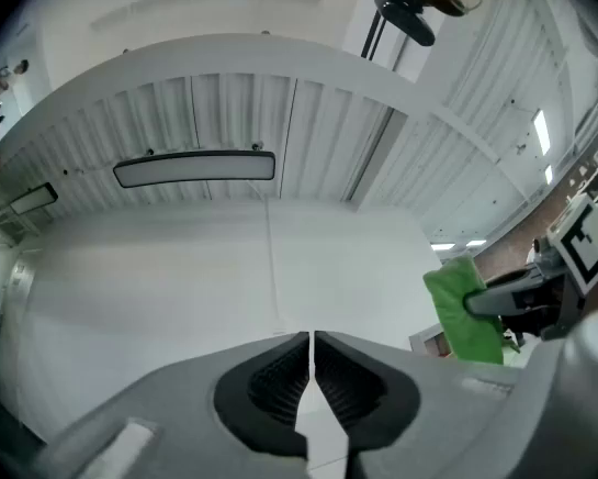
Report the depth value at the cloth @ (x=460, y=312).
roughly 5.6in

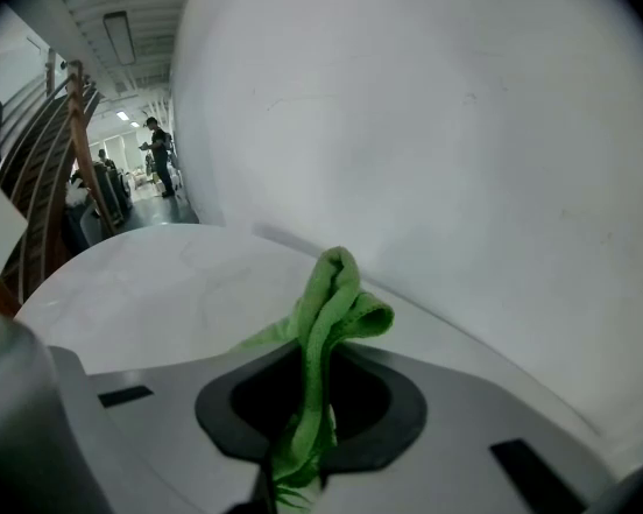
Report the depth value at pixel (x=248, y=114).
roughly 10.3in

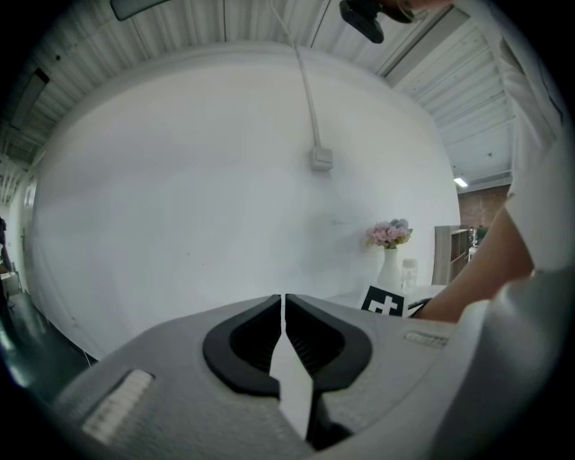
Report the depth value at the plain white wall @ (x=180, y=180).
roughly 17.1in

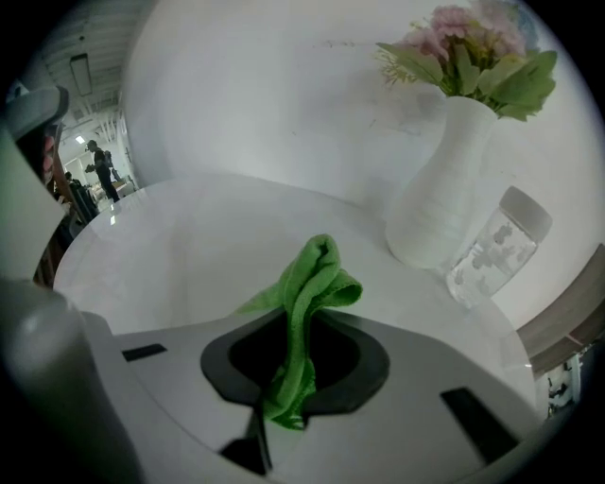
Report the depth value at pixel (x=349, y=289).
roughly 4.3in

